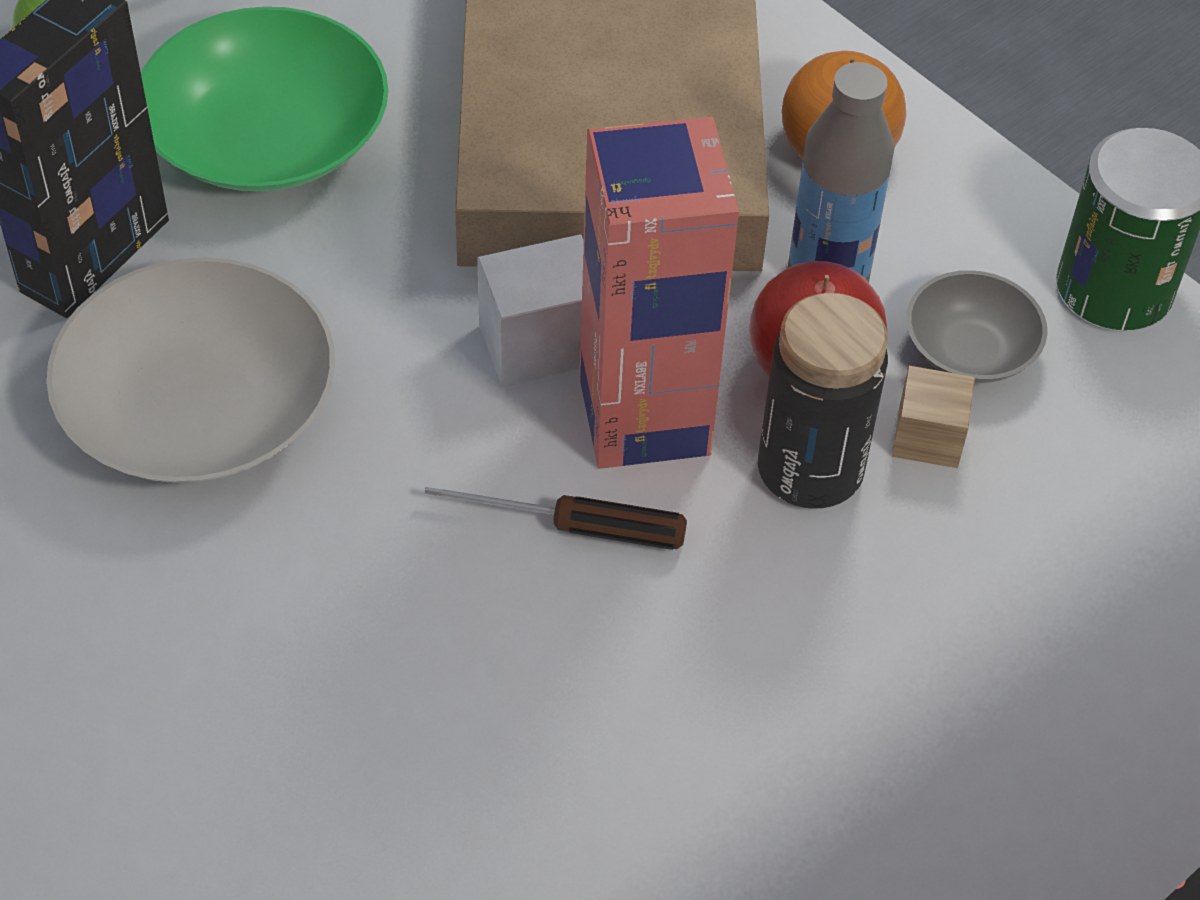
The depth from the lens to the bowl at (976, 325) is 1.4 m.
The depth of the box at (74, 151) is 1.3 m.
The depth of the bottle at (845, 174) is 1.3 m.
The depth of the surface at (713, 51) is 1.4 m.
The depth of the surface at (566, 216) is 1.4 m.
